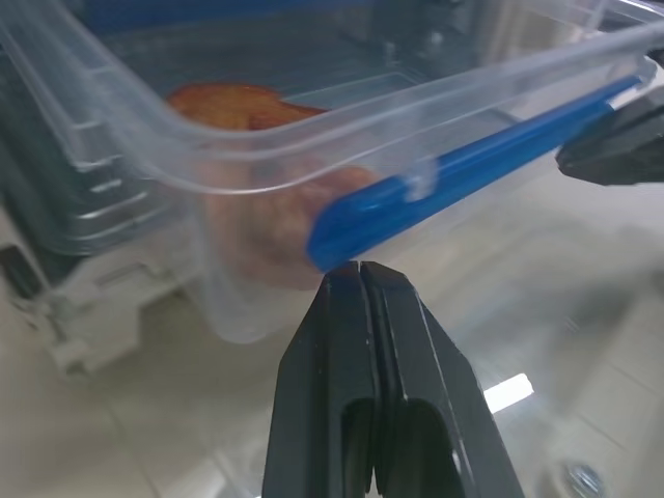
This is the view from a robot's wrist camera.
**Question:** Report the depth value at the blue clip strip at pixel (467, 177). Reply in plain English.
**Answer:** The blue clip strip at pixel (467, 177) appears at a camera distance of 110 millimeters.

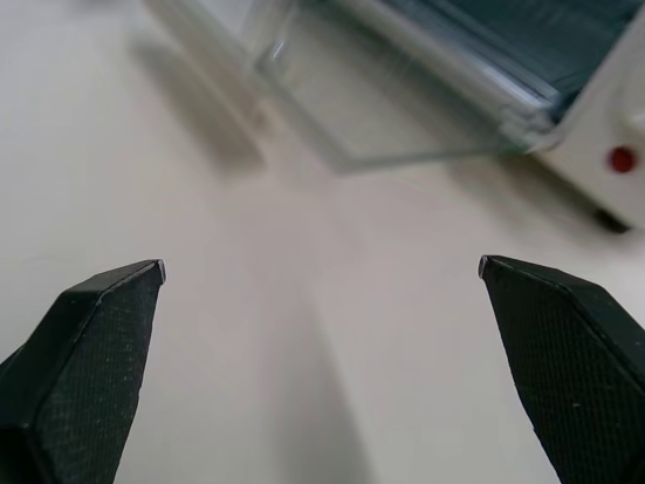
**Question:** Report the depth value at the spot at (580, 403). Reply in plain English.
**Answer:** The spot at (580, 403) appears at a camera distance of 71 millimeters.

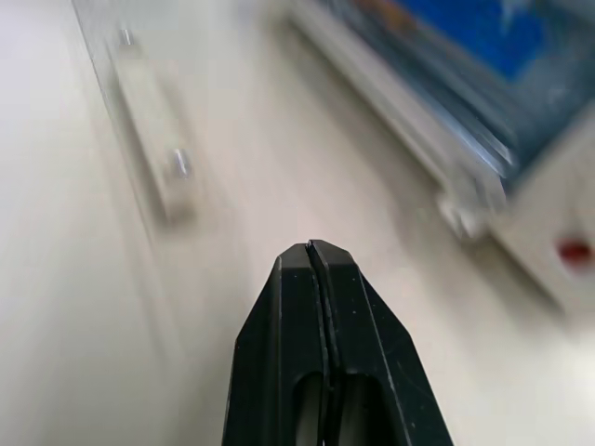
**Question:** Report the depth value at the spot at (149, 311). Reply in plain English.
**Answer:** The spot at (149, 311) appears at a camera distance of 143 millimeters.

